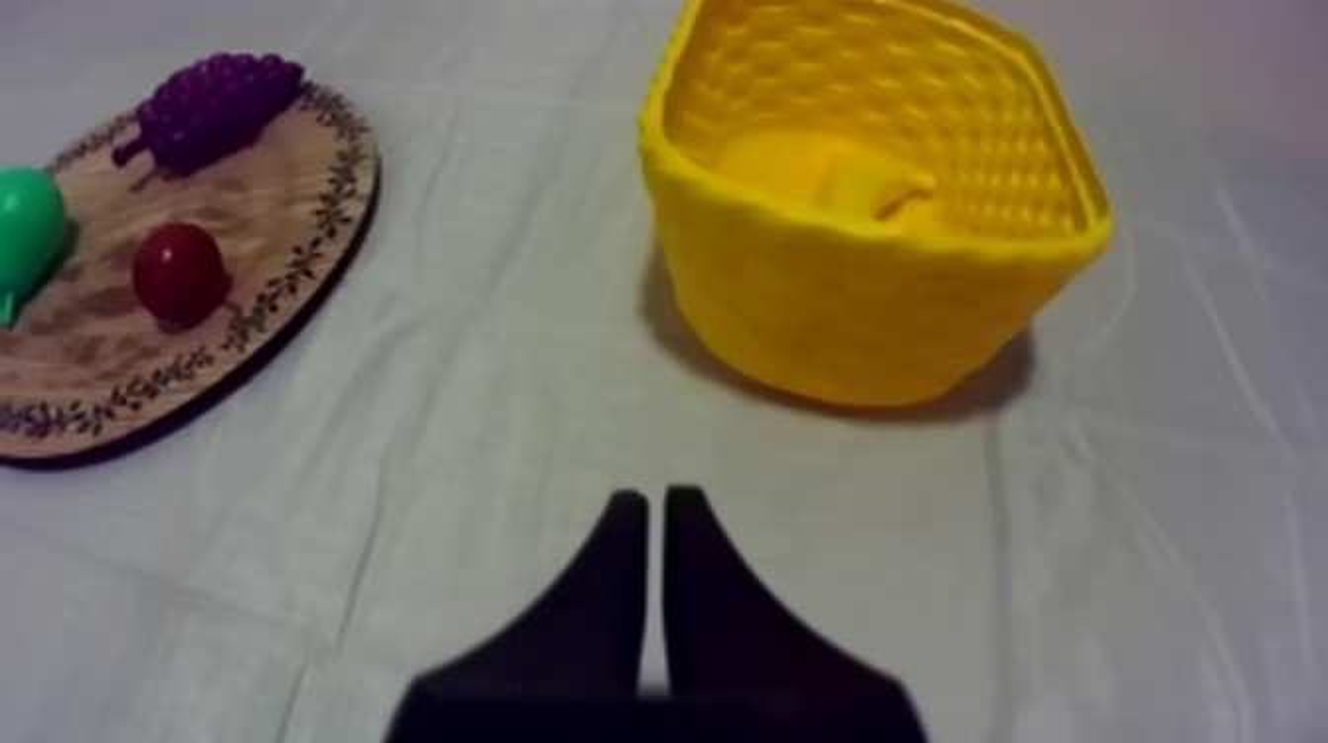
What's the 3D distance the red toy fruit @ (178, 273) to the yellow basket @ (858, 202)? My estimate is 34.4 cm.
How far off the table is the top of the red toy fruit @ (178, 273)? It reaches 4.4 cm.
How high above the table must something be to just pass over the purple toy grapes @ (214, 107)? It reaches 4.9 cm.
